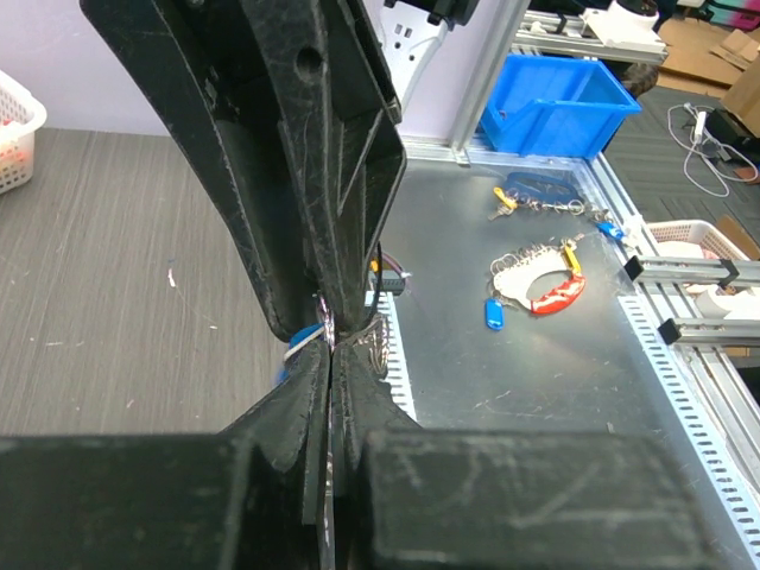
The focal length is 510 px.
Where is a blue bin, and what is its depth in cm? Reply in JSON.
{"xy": [561, 103], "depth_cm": 83.0}
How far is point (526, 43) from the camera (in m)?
1.164
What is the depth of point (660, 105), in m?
2.965
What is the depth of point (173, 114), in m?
0.156
